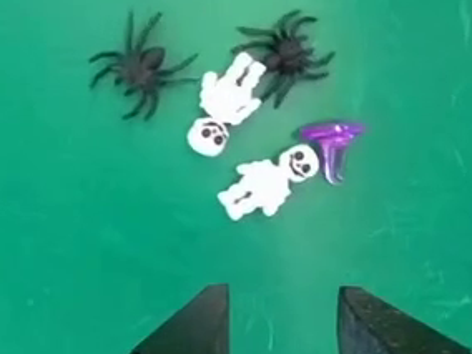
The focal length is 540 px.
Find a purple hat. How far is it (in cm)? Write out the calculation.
Location: (333, 143)
Edges: (298, 132), (345, 153)
Span in the image = √((345 − 298)² + (153 − 132)²) = 51 px
Real span ≈ 1.9 cm
Distance = focal length × real span / span in the image = 540 × 1.9 / 51 = 20.1 cm
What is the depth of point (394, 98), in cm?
19.7
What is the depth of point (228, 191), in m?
0.185
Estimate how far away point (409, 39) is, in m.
0.195
